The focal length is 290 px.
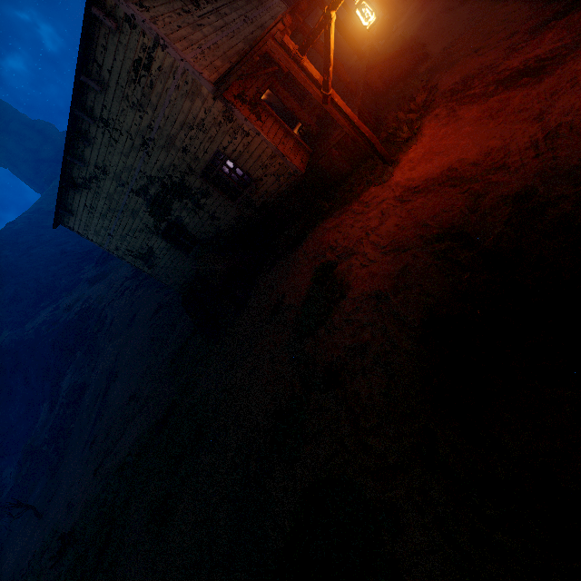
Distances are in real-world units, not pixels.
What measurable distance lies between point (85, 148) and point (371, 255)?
10336 mm

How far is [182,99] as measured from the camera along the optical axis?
7879 millimetres

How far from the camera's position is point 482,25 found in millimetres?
7281

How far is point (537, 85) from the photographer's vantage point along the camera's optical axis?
177 inches

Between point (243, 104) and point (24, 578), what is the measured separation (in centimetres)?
1915

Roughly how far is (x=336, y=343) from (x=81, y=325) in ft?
105

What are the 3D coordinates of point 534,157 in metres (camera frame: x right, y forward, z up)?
(3.19, 3.80, 1.74)

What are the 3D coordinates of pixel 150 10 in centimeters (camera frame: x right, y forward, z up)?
(-339, 703, 677)

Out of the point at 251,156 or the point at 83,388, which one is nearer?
the point at 251,156

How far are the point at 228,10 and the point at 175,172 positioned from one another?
558 centimetres

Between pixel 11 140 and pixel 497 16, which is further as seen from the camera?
pixel 11 140

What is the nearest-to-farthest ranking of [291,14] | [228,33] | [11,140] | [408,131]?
[408,131] → [291,14] → [228,33] → [11,140]

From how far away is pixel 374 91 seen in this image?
10.1 meters

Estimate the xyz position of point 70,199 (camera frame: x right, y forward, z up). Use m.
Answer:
(-8.96, 11.83, 3.71)

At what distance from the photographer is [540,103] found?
4246 millimetres

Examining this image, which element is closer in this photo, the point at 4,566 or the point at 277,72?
the point at 277,72

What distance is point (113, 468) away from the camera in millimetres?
10570

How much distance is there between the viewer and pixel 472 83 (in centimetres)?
608

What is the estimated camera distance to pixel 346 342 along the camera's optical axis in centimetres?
459

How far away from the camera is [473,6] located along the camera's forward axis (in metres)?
8.42

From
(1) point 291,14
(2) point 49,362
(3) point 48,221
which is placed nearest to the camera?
(1) point 291,14

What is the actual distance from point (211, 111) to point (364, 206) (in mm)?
5023

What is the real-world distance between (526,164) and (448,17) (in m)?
9.57
